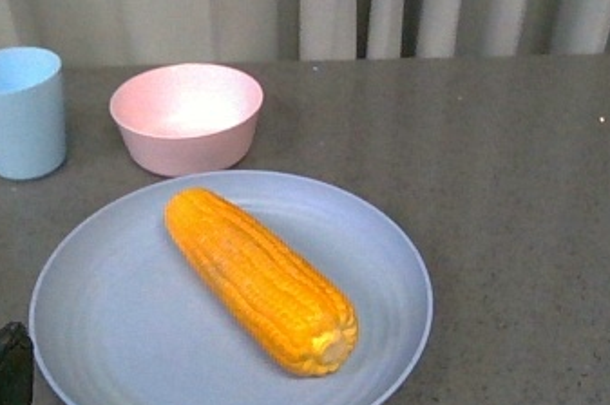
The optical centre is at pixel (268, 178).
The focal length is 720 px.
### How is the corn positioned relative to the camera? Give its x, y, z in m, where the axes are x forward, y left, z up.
0.380, -0.003, -0.060

